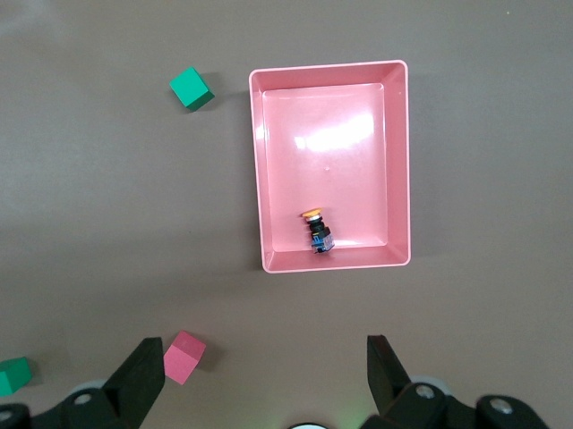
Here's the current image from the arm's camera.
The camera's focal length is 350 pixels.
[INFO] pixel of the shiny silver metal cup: no shiny silver metal cup in this image
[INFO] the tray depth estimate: 527 mm
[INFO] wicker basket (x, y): wicker basket not found
